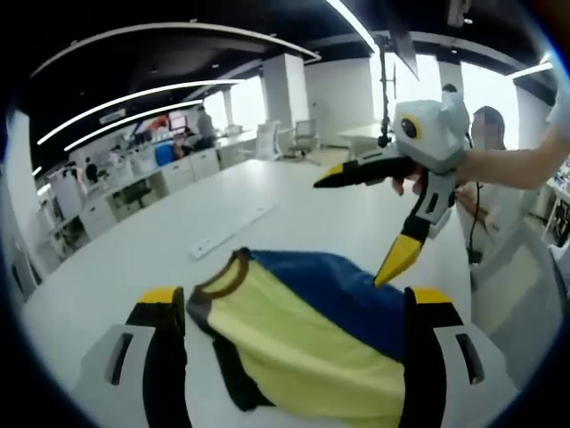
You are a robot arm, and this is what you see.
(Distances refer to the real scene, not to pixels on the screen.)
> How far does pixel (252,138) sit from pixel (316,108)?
Approx. 3.00 metres.
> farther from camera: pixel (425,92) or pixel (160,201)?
Pixel (425,92).
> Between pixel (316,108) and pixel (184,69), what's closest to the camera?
Pixel (184,69).
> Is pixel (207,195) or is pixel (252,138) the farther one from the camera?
Pixel (252,138).
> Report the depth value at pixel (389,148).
Approx. 0.22 metres.
